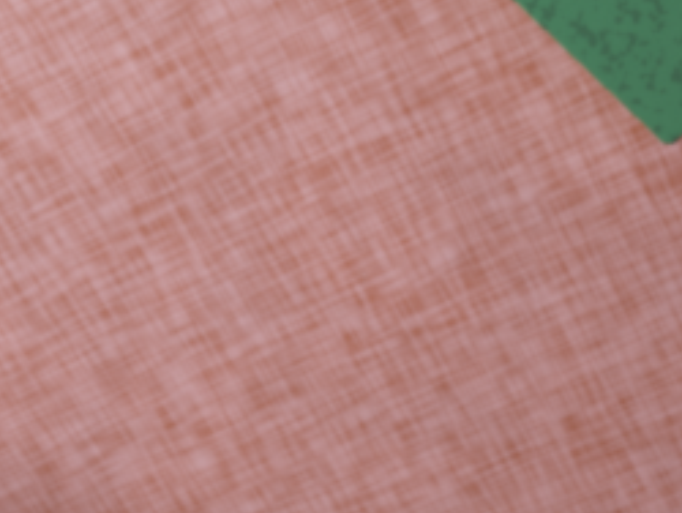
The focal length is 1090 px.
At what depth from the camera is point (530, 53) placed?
1.165ft

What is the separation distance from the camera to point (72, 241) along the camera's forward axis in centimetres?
40.5

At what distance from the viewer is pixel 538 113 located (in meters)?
0.362

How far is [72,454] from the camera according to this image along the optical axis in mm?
436

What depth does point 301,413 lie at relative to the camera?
1.363ft

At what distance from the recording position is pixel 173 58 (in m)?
0.375

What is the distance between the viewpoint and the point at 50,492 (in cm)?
44.4

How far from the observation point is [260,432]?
421mm

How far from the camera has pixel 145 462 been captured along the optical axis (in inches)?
17.04
